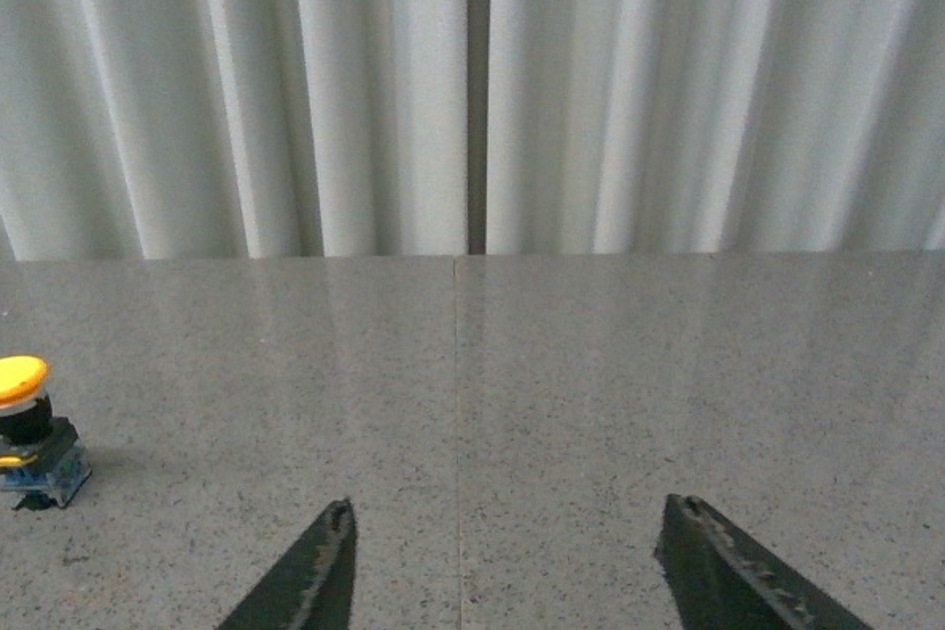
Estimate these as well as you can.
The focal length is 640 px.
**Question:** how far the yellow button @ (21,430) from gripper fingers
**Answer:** 300 mm

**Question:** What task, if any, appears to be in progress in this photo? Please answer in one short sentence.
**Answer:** No definite task is evident, as the gripper is open and is not holding anything.

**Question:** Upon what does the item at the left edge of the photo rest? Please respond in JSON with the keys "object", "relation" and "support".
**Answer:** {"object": "yellow-topped push button", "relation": "on", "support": "grey speckled surface"}

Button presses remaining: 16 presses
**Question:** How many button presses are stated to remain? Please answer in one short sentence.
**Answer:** There are 16 presses remaining.

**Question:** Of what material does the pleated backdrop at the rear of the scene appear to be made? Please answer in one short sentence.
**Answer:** The backdrop appears to be made of fabric.

